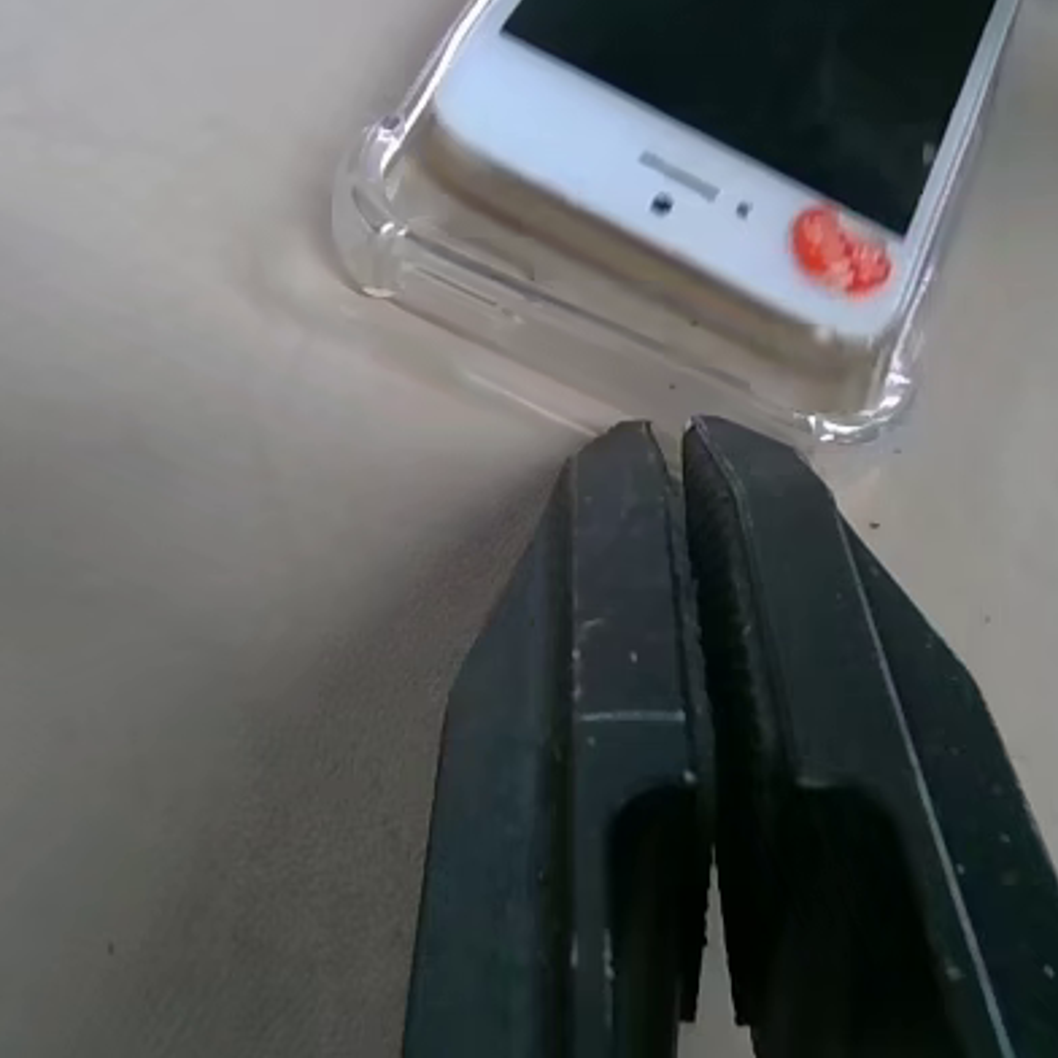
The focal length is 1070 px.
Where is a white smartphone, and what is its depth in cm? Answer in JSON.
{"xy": [719, 79], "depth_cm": 11.7}
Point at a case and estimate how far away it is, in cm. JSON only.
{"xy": [562, 336], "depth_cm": 10.9}
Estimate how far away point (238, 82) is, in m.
0.116
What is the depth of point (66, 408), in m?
0.096
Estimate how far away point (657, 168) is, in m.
0.110
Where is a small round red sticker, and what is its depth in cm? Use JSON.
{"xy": [843, 260], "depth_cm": 11.1}
